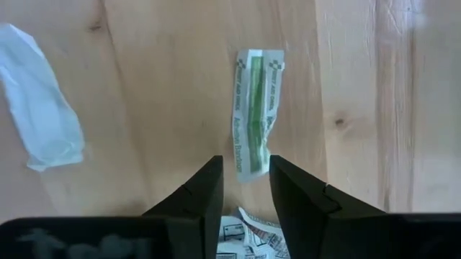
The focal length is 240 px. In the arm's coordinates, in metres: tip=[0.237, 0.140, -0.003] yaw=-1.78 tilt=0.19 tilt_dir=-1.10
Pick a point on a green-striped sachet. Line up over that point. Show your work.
Green-striped sachet: pixel (253, 114)
Where the gripper would land: (249, 162)
Error right in the image ~ 0.002 m
Error up in the image ~ 0.024 m
Image right, in the arm's axes = (cos(yaw), sin(yaw)) = (cos(-1.78), sin(-1.78)) = (-0.208, -0.978)
Image up, in the arm's axes = (-sin(yaw), cos(yaw)) = (0.978, -0.208)
Move = error right * image right + error up * image up = 0.002 * (-0.208, -0.978) + 0.024 * (0.978, -0.208) = (0.023, -0.007) m
Goal = tip + move = (0.237, 0.140) + (0.023, -0.007) = (0.260, 0.133) m
Distance to move = sqrt(0.023**2 + (-0.007)**2) = 0.024 m
Already lined up (within 0.02 m)? 0.024 >= 0.02, so no
